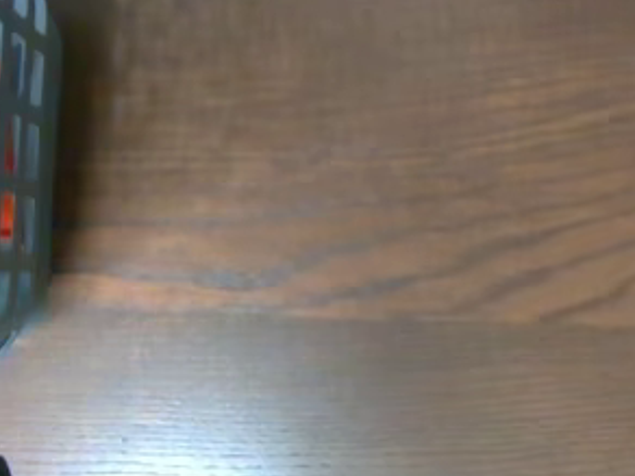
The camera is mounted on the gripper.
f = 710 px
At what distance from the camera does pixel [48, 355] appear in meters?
0.402 m

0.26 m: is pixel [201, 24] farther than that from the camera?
yes

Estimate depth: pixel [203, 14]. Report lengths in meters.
0.404 m

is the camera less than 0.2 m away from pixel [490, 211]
no

